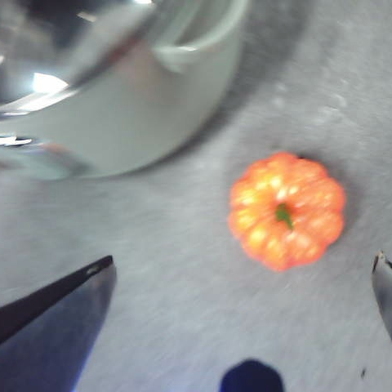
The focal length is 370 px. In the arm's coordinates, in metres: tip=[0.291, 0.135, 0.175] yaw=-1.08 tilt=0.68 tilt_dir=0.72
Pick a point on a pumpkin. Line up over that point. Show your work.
Pumpkin: at (287, 209)
Going straight down, the gripper lands at: (280, 286)
Gap right in the picture ≈ 0.010 m
Gap up in the picture ≈ 0.048 m
Picture right, in the arm's axes = (cos(yaw), sin(yaw)) = (cos(-1.08), sin(-1.08)) = (0.471, -0.882)
Picture up, in the arm's axes = (-sin(yaw), cos(yaw)) = (0.882, 0.471)
Move = gap right × picture right + gap up × picture up = 0.010 × (0.471, -0.882) + 0.048 × (0.882, 0.471) = (0.047, 0.014) m
Target = tip + move = (0.291, 0.135) + (0.047, 0.014) = (0.338, 0.149) m
Distance to move = √(0.047² + 0.014²) = 0.049 m
Lined up already (within 0.02 m)? 0.049 ≥ 0.02, so no
